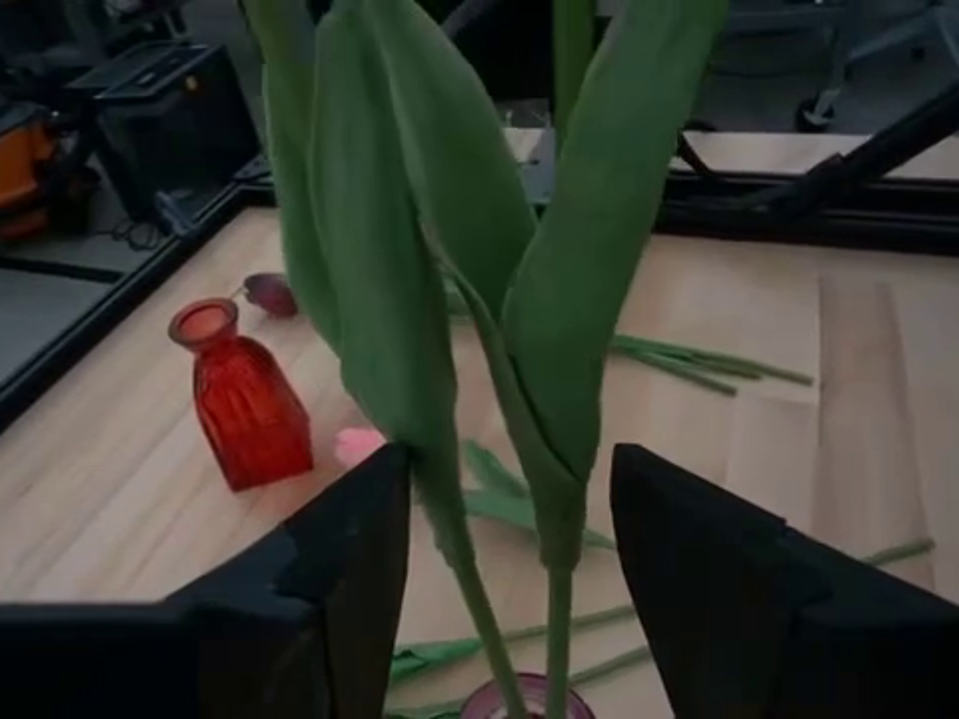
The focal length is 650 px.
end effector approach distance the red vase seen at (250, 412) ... 23.8 centimeters
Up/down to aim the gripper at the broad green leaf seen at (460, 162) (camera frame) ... Up
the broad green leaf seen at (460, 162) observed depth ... 9.3 centimeters
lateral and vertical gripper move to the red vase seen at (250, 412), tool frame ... 12.8 centimeters left, 9.5 centimeters down
